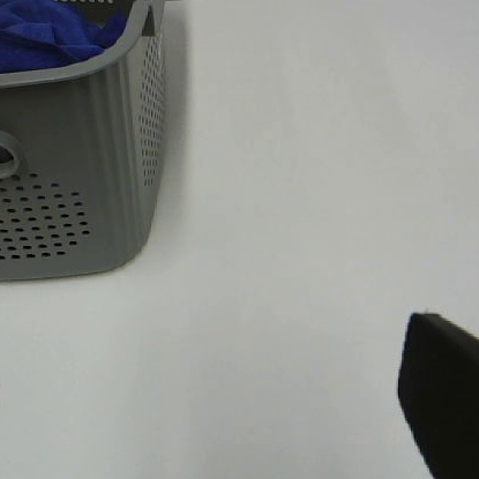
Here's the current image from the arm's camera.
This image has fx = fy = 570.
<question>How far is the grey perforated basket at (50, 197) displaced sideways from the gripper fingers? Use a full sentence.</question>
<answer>I need to move sideways to line up with the grey perforated basket at (50, 197), and the move is 8.7 centimeters left.</answer>
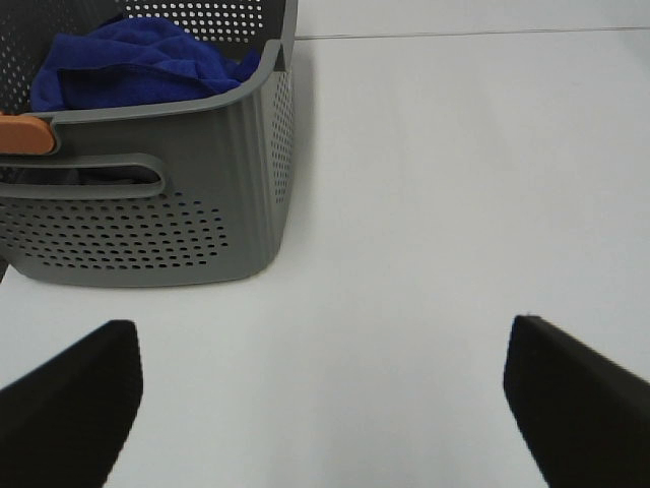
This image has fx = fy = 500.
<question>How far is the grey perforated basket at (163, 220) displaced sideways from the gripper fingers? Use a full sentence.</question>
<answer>I need to move sideways to line up with the grey perforated basket at (163, 220), and the move is 10.9 centimeters left.</answer>
